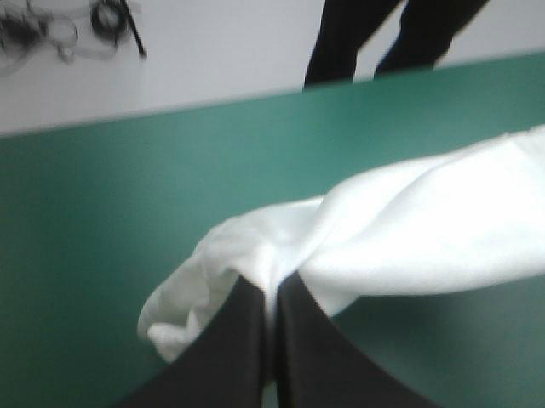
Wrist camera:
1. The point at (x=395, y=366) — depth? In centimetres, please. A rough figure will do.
Maybe 39 centimetres.
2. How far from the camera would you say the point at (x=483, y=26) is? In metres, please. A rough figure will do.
Maybe 2.14 metres.
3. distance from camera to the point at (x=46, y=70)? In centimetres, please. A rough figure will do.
About 160 centimetres from the camera.
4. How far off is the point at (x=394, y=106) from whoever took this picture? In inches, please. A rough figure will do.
Around 23 inches.
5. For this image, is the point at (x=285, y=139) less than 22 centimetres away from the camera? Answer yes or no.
no
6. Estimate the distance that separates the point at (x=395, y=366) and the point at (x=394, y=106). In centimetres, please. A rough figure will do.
Best guess: 34 centimetres.
